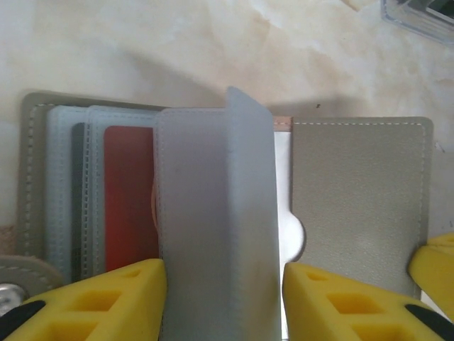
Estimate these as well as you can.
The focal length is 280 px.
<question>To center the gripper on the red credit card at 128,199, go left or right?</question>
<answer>Left.</answer>
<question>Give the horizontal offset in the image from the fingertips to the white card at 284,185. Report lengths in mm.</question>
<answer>Probably 25 millimeters to the right.</answer>
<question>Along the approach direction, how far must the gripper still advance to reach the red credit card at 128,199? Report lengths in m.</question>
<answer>About 0.016 meters.</answer>
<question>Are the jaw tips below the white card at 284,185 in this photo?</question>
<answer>Yep.</answer>
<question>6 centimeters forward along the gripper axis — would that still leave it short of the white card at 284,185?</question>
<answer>nope</answer>
